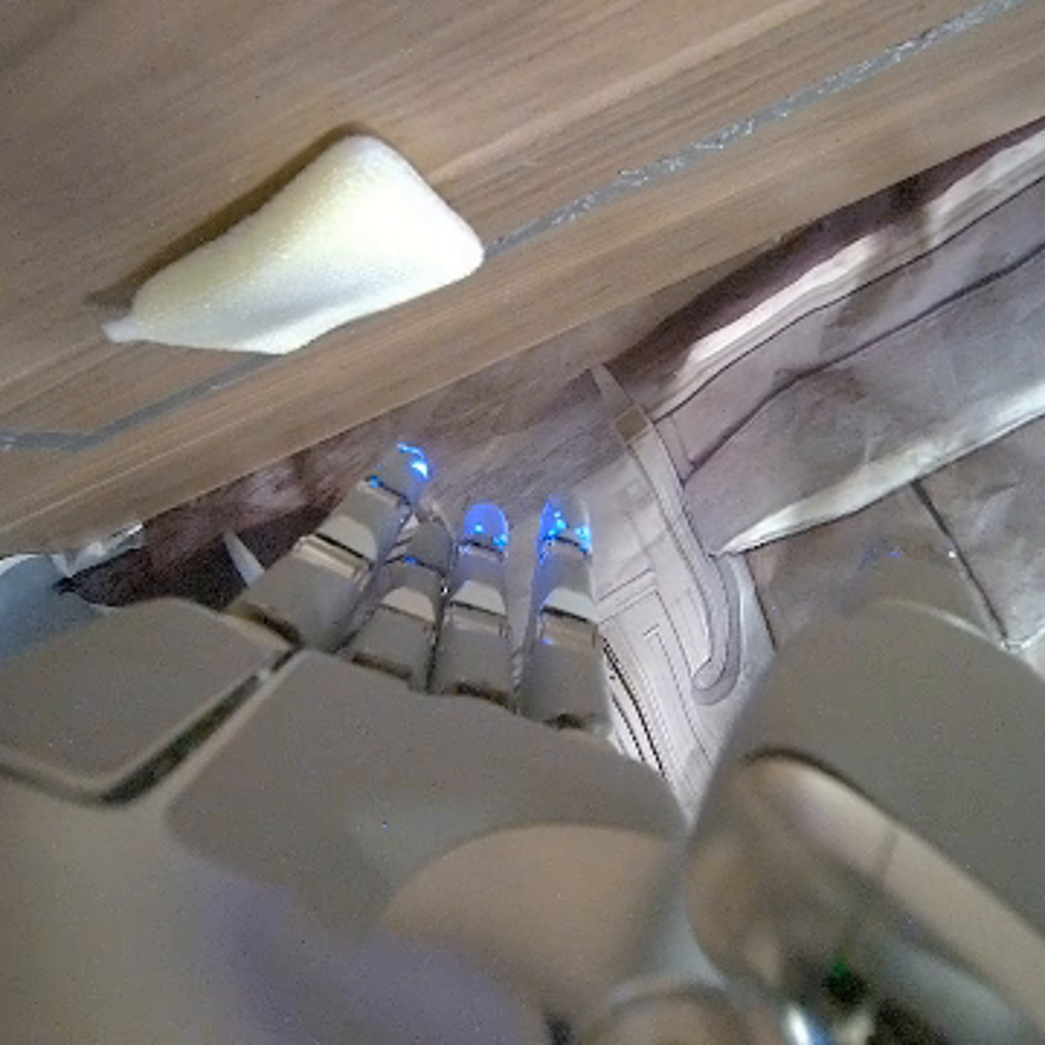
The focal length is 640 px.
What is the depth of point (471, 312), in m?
0.38
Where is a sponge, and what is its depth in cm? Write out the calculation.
Location: (358, 242)
Edge pixels: (107, 335), (435, 195)
Size in the image = √((435 - 107)² + (335 - 195)²) = 357 px
True size ≈ 10.9 cm
Depth = focal length × true size / size in the image = 640 × 10.9 / 357 = 19.5 cm
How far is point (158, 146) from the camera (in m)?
0.15
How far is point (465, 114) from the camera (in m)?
0.19
